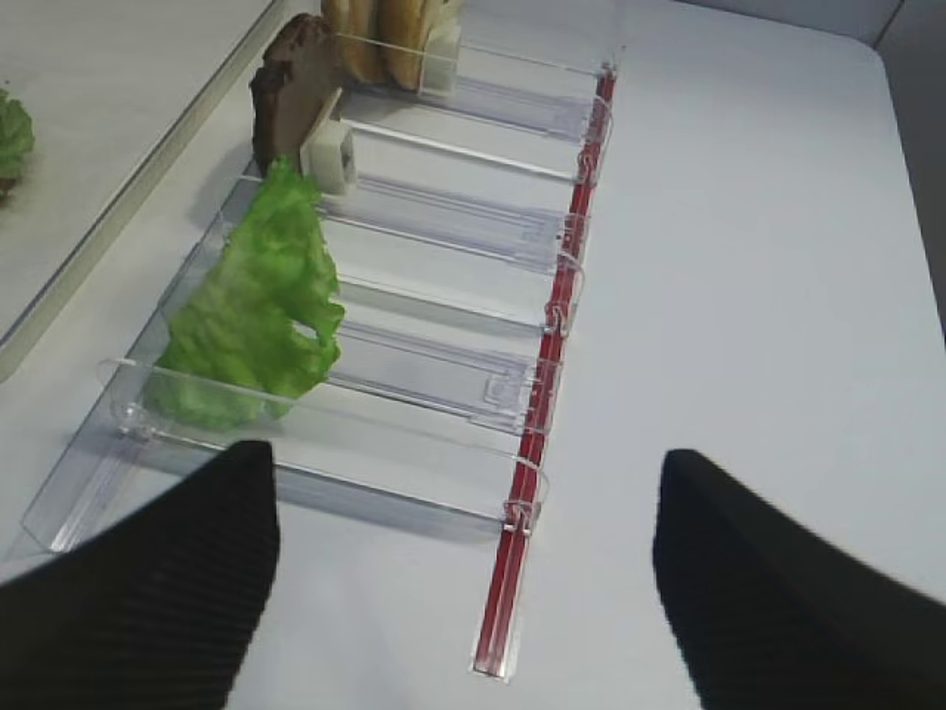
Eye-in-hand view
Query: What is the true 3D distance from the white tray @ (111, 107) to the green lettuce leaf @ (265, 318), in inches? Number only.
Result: 9.2
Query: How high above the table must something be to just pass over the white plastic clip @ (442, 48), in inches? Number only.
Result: 2.1
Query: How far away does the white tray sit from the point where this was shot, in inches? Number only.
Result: 16.8
